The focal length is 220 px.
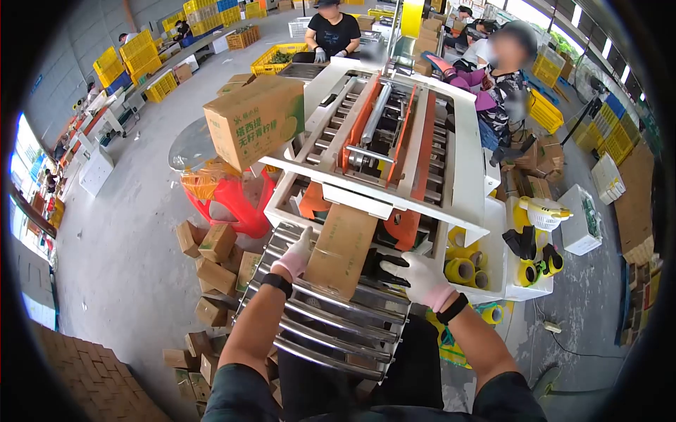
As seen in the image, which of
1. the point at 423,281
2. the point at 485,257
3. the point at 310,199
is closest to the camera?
the point at 423,281

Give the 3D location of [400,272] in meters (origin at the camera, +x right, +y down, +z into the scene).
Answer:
(0.116, 0.131, 0.391)

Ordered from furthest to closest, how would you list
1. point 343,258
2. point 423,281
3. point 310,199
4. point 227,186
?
point 227,186 > point 310,199 > point 343,258 > point 423,281

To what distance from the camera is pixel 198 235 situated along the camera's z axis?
1.066m

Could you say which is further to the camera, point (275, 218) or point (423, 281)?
point (275, 218)

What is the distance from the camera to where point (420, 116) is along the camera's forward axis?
52.0cm

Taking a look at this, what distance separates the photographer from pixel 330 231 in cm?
43.3

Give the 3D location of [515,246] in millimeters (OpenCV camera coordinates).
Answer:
(828, 200, 757)

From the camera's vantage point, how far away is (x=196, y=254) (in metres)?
1.020

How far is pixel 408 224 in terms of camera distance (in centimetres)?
49.7

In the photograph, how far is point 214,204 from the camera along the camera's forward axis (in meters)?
1.161

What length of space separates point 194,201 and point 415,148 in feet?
3.316

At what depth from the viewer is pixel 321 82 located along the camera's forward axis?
0.618 m

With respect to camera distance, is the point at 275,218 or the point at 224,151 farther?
the point at 275,218

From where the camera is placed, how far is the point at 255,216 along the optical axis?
39.89 inches

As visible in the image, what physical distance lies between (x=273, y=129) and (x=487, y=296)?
38.33 inches

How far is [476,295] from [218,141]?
3.304 ft

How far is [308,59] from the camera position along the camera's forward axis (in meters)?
1.533

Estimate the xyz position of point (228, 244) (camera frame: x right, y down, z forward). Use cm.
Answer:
(-55.3, 19.6, 94.8)

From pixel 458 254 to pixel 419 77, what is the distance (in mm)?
872

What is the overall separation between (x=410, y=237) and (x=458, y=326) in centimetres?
23.5

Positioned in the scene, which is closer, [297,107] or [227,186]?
[297,107]

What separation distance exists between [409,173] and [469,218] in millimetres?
155
